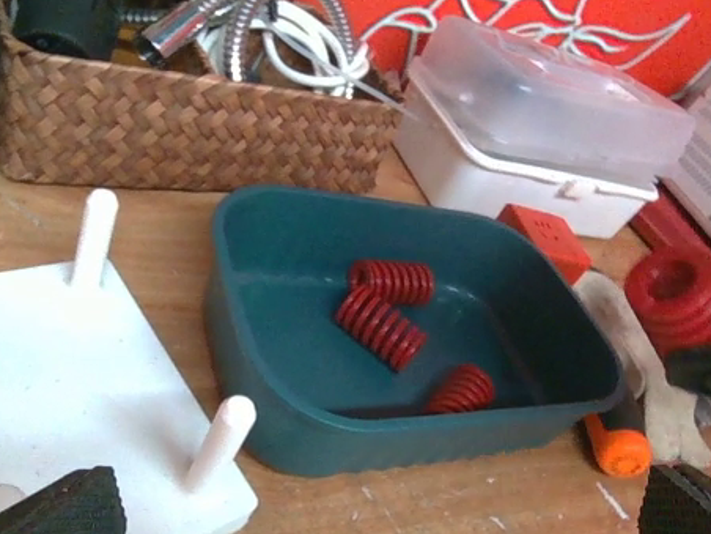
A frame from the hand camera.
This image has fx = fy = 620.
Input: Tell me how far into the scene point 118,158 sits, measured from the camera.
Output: Around 37.5 cm
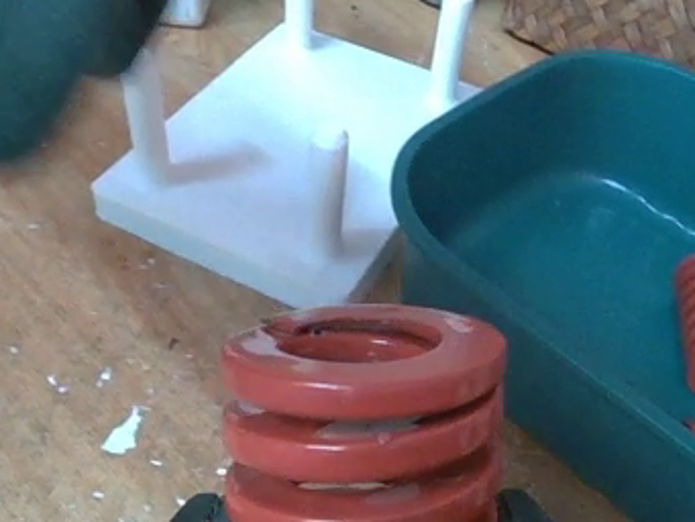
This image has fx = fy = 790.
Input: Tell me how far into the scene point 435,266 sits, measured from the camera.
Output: Around 24.6 cm
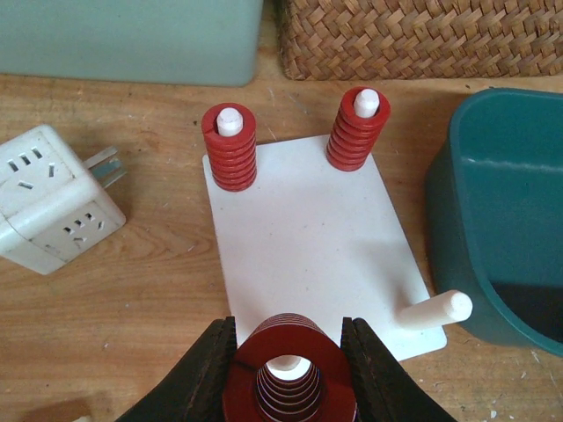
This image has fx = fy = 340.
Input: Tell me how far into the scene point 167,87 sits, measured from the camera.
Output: Around 27.9 cm
